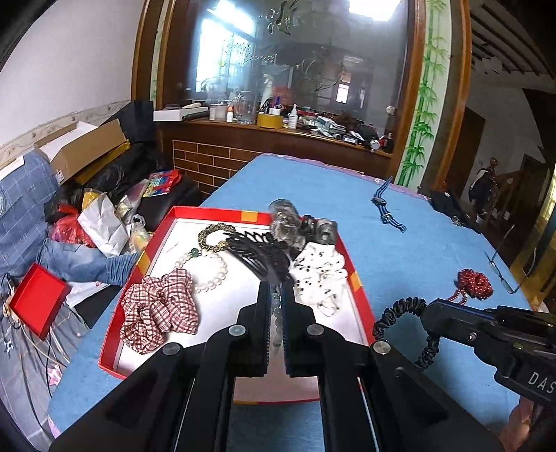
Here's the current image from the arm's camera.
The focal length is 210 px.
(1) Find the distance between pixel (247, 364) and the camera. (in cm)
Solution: 6.7 cm.
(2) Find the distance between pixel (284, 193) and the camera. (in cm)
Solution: 49.0 cm.
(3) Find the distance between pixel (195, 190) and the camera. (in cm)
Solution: 102.8 cm.
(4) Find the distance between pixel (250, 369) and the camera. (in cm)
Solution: 6.7 cm.
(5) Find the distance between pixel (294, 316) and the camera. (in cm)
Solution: 8.8 cm.
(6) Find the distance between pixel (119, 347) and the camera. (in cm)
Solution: 14.4 cm.
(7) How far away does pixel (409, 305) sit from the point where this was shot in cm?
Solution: 11.7 cm.
